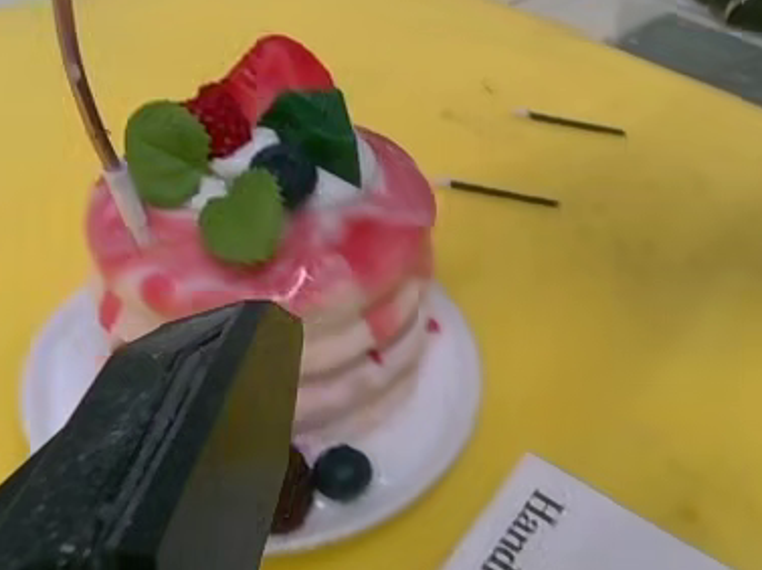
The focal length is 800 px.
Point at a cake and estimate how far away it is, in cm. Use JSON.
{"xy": [277, 203], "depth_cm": 16.5}
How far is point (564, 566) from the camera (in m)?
0.185
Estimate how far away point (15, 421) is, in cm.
20.9
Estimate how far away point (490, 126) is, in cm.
37.7
